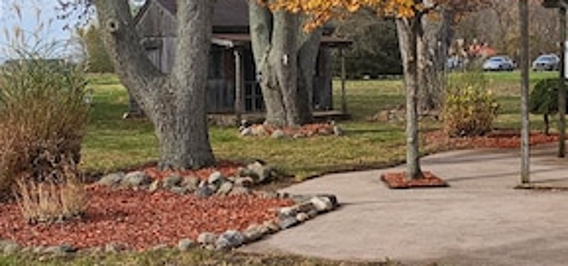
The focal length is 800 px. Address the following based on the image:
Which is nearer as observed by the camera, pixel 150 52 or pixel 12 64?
pixel 12 64

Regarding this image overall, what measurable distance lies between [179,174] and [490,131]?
6.68 metres

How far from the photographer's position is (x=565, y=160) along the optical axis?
9.98m

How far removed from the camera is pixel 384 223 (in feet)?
20.7

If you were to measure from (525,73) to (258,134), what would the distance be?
7.52 meters

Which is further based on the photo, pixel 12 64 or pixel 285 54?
pixel 285 54

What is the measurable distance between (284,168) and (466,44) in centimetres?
941

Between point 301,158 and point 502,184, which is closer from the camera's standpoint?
point 502,184

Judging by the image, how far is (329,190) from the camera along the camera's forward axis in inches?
323

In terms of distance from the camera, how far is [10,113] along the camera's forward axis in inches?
301

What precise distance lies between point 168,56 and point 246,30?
2.27 m

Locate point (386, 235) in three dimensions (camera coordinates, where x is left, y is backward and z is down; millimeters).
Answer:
(-761, -5889, 758)

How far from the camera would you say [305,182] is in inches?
348

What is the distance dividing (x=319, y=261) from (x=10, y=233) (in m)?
2.61

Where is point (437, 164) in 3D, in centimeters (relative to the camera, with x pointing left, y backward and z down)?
(-199, -1025, 41)

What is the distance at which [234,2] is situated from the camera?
2436 cm

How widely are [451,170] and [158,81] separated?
3.62 m

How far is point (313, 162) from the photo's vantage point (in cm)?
1049

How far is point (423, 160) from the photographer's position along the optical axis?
35.4 feet

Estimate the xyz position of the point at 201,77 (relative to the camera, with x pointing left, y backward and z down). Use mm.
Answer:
(933, -9197, -628)

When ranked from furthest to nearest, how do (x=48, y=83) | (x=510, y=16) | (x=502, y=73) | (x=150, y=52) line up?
(x=502, y=73)
(x=510, y=16)
(x=150, y=52)
(x=48, y=83)

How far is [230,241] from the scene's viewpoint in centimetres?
569

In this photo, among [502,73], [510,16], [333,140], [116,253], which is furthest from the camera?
[502,73]
